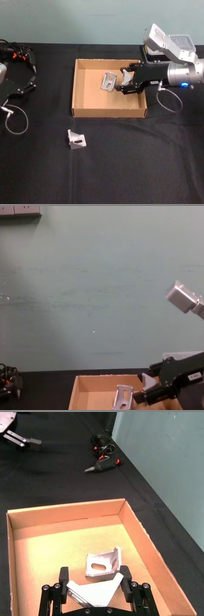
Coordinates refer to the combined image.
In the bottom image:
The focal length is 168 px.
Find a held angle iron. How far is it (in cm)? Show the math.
Location: (92, 593)
Edge pixels: (70, 596), (117, 588)
Size in pixels = sqrt((117 - 70)**2 + (596 - 588)**2) = 48 px
True size ~ 4.1 cm
Distance = focal length * true size / size in pixels = 168 * 4.1 / 48 = 14.3 cm
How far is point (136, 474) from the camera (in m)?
0.443
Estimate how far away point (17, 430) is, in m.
0.472
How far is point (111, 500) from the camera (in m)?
0.299
